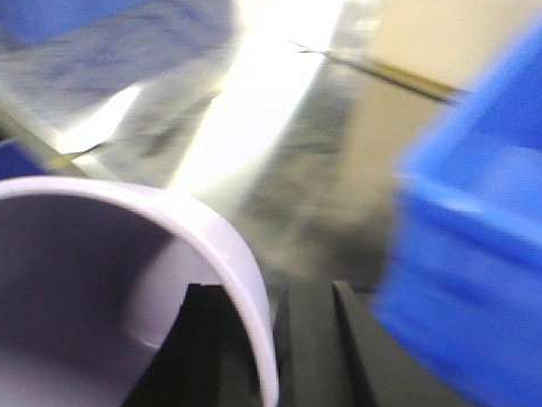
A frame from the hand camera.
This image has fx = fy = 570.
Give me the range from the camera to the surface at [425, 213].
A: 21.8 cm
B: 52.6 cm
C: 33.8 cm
C
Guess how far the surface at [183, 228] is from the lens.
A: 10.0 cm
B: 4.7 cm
A
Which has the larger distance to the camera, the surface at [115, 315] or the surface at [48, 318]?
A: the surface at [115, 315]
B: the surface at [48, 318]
A
